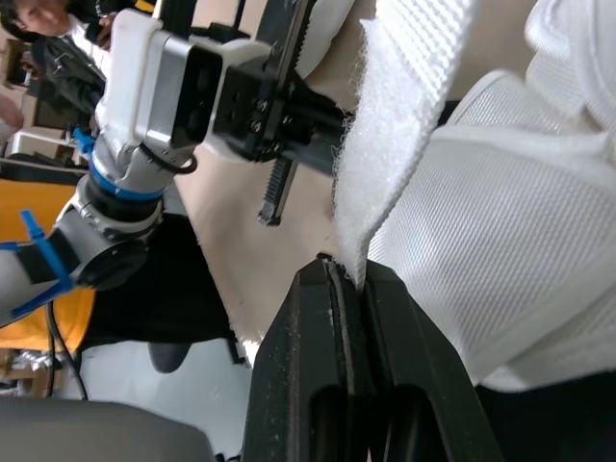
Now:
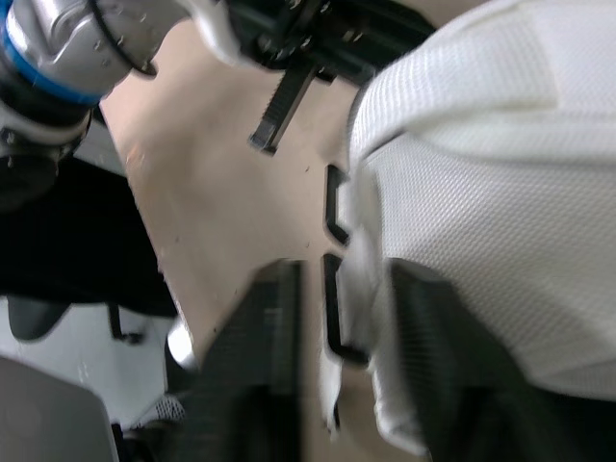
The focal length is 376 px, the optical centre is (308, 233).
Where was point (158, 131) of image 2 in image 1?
[216, 205]
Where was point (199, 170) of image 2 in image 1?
[248, 237]
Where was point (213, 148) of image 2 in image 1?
[255, 217]
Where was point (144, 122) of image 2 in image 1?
[206, 198]
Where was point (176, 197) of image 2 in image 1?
[235, 262]
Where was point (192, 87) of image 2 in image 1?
[234, 164]
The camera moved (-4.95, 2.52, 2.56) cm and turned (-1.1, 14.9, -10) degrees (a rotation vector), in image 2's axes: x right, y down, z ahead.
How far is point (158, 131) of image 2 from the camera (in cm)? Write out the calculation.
In image 1: (216, 205)
Lens distortion: small
Corrected for the turn = (216, 205) rotated by (1.1, -14.9, 10) degrees = (111, 168)
Parallax in x = 111 - 158 = -47 px
Pixels from centre = 111 - 308 = -197 px
Depth = (focal length * move right - pixels from centre * move ahead) / parallax = (376 * (-4.95) - (-197) * 2.56) / (-47) = (-1861.2 - (-504.32)) / (-47) = -1356.88 / (-47) = 28.9 cm
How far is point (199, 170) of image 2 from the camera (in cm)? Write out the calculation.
In image 1: (248, 237)
Lens distortion: small
Corrected for the turn = (248, 237) rotated by (1.1, -14.9, 10) degrees = (142, 209)
Parallax in x = 142 - 199 = -57 px
Pixels from centre = 142 - 308 = -166 px
Depth = (focal length * move right - pixels from centre * move ahead) / parallax = (376 * (-4.95) - (-166) * 2.56) / (-57) = (-1861.2 - (-424.96)) / (-57) = -1436.24 / (-57) = 25.2 cm
